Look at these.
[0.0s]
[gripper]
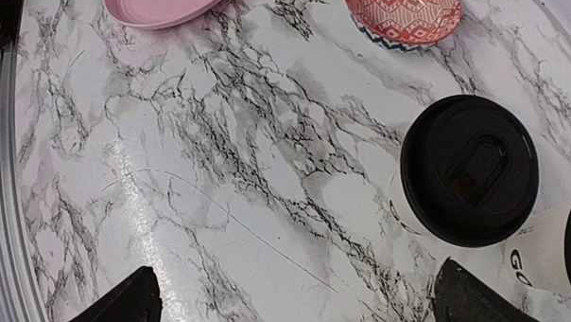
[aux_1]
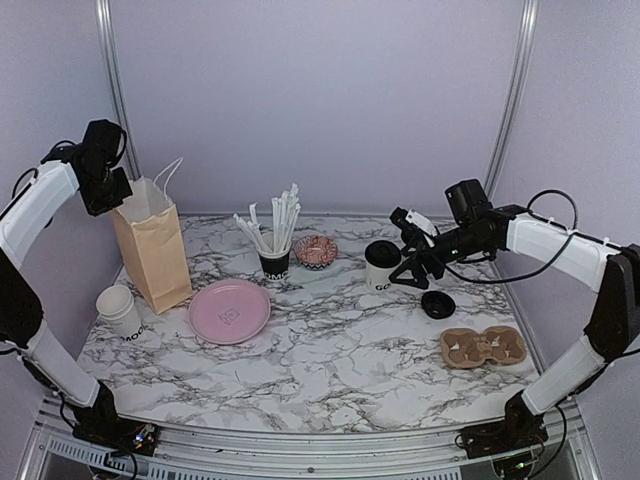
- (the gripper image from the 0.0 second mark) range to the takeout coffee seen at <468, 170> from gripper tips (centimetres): 10.9
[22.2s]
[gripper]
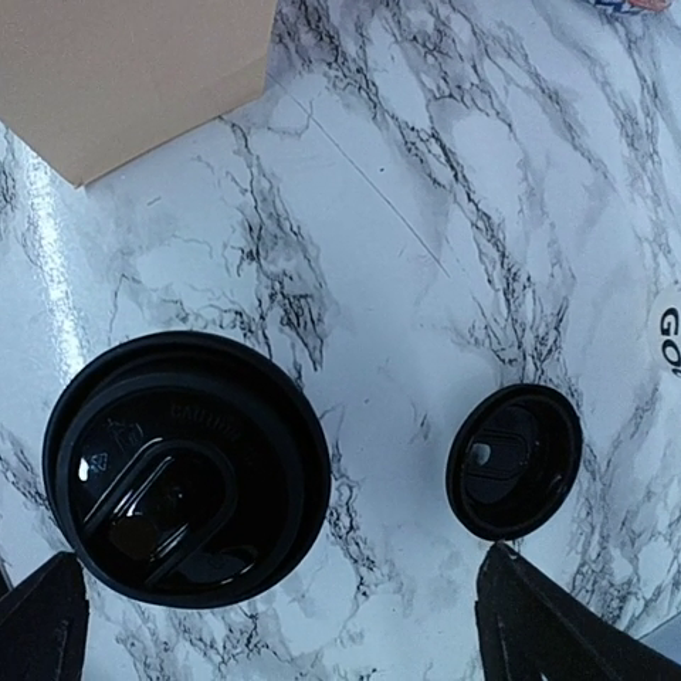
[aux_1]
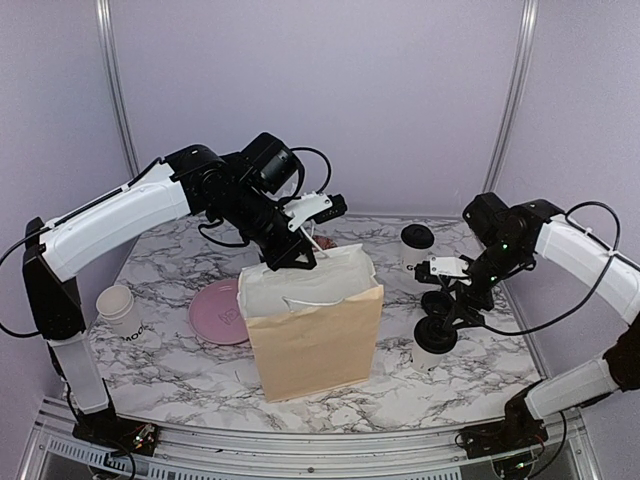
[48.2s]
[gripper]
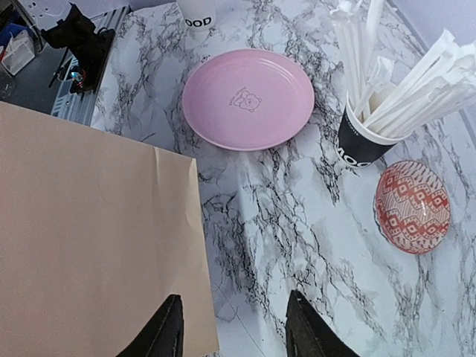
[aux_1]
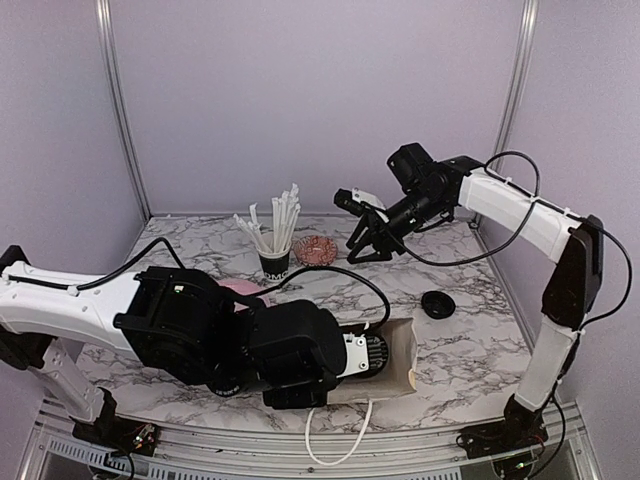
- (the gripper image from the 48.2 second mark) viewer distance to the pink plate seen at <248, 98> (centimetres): 38.8
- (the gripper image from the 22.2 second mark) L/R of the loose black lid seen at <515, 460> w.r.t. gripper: right
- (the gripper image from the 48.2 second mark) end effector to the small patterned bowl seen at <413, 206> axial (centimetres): 18.3
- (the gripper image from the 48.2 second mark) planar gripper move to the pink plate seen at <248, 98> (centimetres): right by 2.6; up by 2.8
